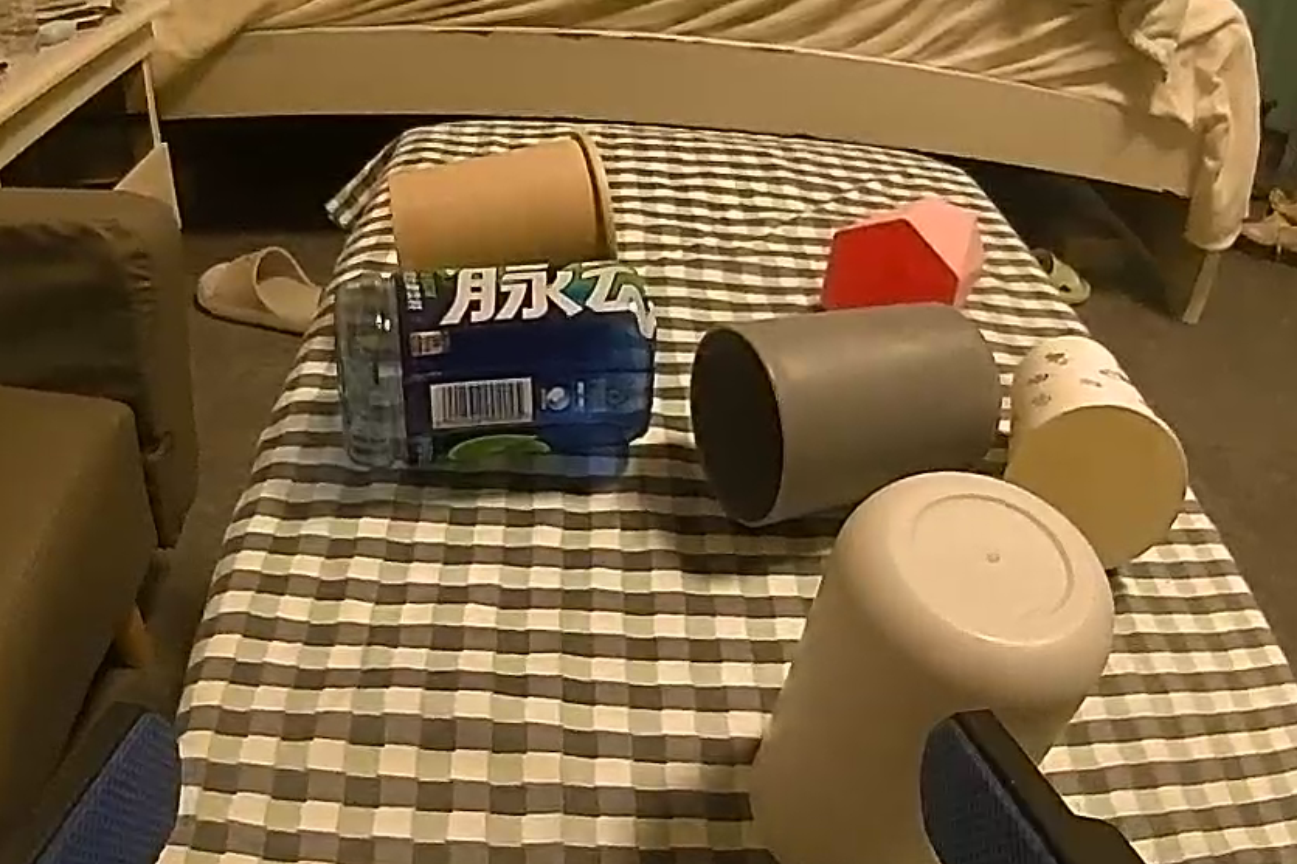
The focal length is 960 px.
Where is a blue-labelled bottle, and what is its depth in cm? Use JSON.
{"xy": [498, 374], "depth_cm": 31.9}
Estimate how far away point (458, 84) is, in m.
1.305
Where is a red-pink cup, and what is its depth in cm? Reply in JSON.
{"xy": [902, 252], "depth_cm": 39.1}
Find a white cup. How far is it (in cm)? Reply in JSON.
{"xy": [923, 677], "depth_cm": 17.6}
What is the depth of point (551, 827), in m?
0.243
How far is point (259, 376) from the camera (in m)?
1.261
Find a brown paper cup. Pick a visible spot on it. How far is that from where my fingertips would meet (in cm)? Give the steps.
Where the fingertips would meet: pixel (545, 701), depth ≈ 13.1 cm
Brown paper cup: pixel (498, 197), depth ≈ 37.3 cm
Ahead = object depth − fingertip depth = 37.3 − 13.1 = 24.2 cm
Right of the fingertips ≈ -1.9 cm
Down from the fingertips ≈ -13.6 cm
Straight-line distance = √(ahead² + right² + down²) = √(24.2² + (-1.9)² + (-13.6)²) = 27.8 cm
